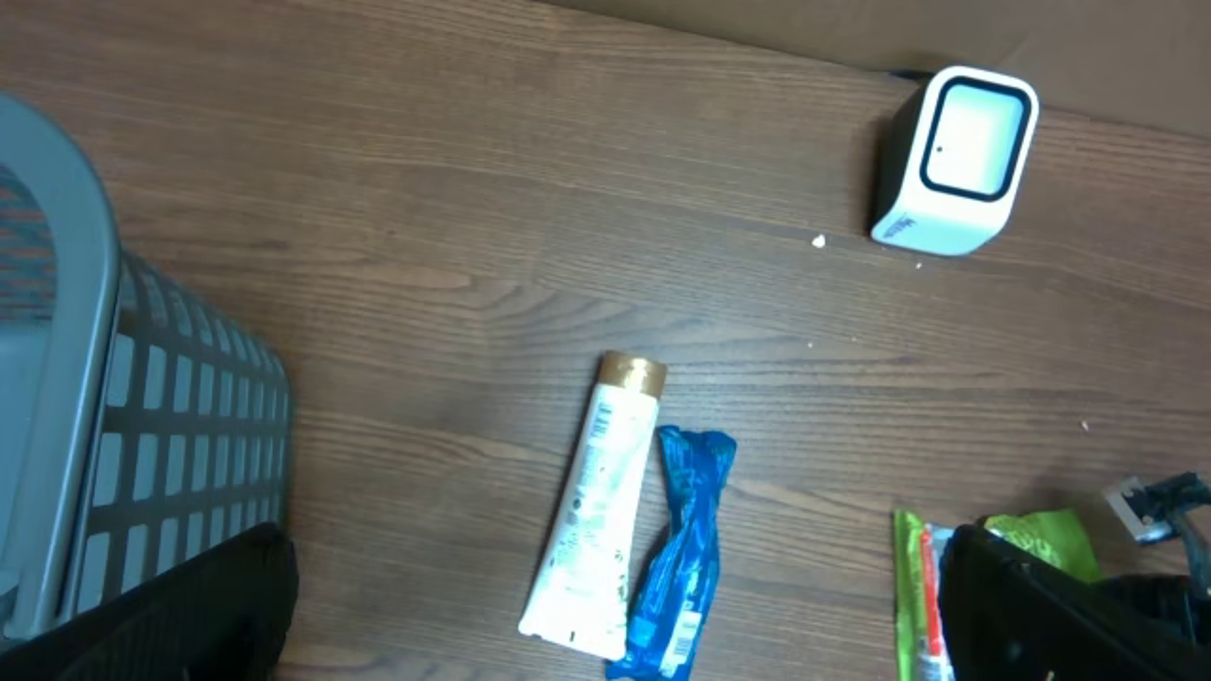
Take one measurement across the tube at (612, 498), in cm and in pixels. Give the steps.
Real size ~ 21.1 cm
Edges: (569, 645), (654, 361)
Size in the image = sqrt((654 - 569)**2 + (645 - 361)**2) = 296 px
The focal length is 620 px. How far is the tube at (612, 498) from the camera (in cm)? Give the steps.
Distance from the camera = focal length * real size / size in the image = 620 * 21.1 / 296 = 44.2 cm
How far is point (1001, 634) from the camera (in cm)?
7.4
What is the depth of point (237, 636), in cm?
8.1
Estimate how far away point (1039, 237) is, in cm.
53.5
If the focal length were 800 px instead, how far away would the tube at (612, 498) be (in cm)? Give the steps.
Distance from the camera = focal length * real size / size in the image = 800 * 21.1 / 296 = 57.0 cm
